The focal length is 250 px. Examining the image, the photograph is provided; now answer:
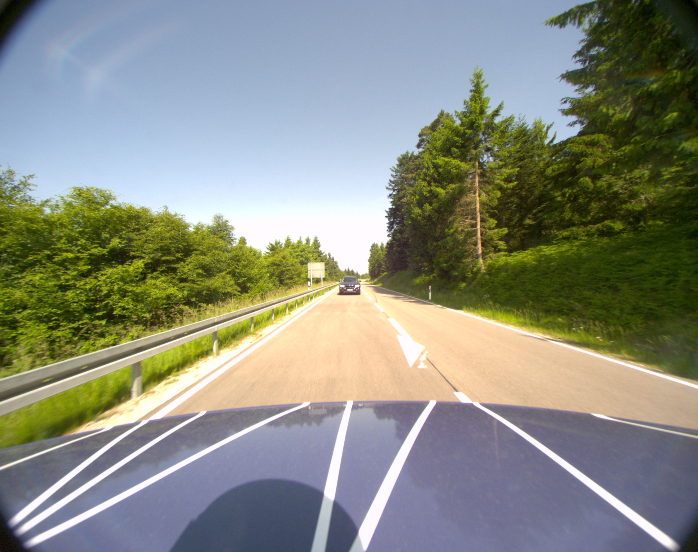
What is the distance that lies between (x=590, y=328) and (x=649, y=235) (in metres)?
8.68

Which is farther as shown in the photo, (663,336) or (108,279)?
(108,279)

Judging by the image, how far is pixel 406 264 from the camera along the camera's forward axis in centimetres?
4920

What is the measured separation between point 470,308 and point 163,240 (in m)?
15.7

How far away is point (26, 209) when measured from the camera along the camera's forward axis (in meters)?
9.93

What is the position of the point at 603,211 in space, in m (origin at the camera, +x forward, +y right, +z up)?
(14.16, 14.63, 3.88)

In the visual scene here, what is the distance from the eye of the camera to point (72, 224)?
9675mm

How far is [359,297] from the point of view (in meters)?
21.5

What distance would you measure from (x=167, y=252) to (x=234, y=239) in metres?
9.55

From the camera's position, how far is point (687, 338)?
571cm

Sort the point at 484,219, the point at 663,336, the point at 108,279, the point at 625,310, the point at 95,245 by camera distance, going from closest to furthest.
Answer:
the point at 663,336
the point at 625,310
the point at 108,279
the point at 95,245
the point at 484,219

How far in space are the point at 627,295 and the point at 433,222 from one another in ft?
38.5

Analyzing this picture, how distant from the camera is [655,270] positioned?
7.80 meters

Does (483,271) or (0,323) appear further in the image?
(483,271)

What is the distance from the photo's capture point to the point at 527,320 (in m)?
10.2

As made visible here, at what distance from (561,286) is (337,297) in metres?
14.3

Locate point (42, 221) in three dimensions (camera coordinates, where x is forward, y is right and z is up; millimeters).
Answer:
(8988, -11291, 2074)

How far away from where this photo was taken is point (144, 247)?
11.9m

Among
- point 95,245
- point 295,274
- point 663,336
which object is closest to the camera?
point 663,336

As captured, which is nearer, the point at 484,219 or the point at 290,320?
the point at 290,320

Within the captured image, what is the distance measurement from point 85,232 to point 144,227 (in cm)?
217

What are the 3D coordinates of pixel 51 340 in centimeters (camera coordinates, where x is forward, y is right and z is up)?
(836, -1021, -210)

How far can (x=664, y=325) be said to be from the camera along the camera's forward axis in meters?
6.42
